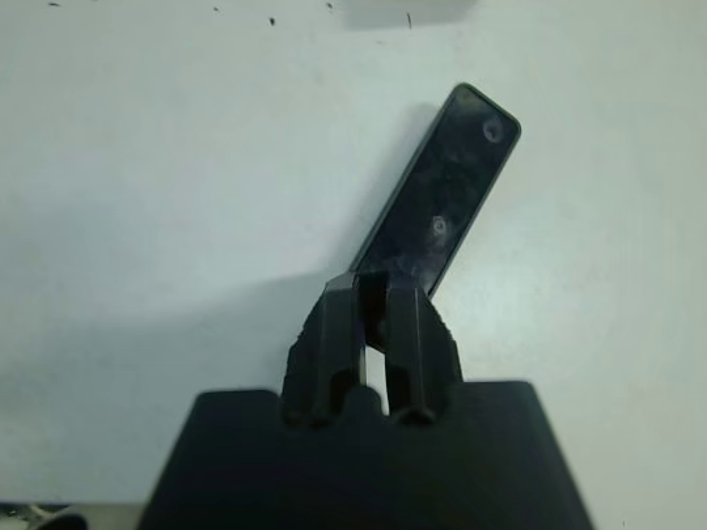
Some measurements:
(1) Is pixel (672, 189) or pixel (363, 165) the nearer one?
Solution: pixel (363, 165)
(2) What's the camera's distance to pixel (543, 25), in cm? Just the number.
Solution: 15.6
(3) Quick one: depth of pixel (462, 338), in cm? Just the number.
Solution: 14.1
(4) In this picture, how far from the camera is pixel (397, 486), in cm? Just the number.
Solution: 4.7
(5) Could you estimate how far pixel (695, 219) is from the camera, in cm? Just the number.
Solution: 16.3
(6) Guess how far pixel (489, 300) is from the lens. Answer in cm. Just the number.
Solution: 14.4
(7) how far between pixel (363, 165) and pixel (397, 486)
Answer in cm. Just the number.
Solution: 11.2
